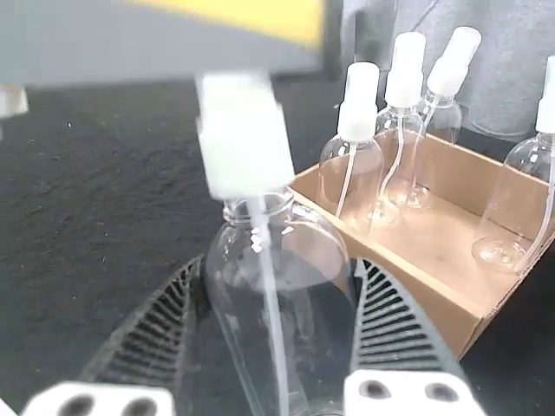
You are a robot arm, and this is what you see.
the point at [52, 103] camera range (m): 0.496
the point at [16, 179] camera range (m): 0.375
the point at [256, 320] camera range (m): 0.112
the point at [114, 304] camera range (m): 0.266
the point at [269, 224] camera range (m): 0.108
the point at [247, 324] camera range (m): 0.114
